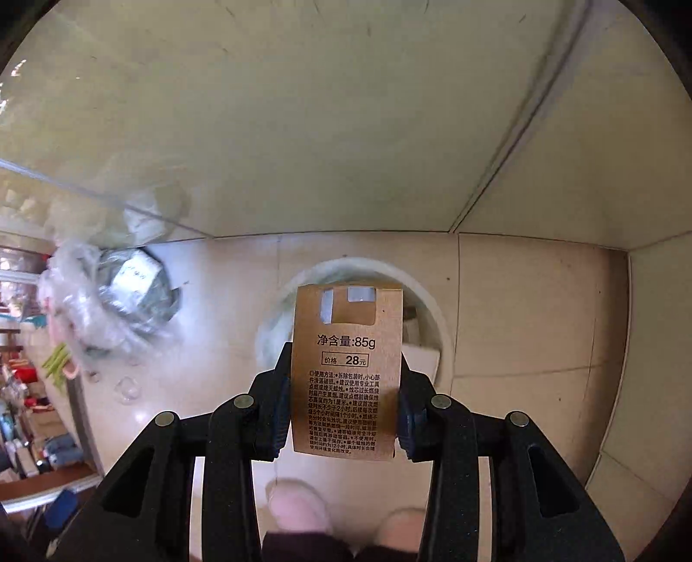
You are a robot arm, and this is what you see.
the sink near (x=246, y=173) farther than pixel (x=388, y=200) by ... no sink in this image
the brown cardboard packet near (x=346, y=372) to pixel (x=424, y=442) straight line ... 4 cm
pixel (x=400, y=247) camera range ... 40 cm
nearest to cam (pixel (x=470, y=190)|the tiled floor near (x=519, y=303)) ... pixel (x=470, y=190)
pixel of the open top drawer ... not visible
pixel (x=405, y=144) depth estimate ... 13 cm
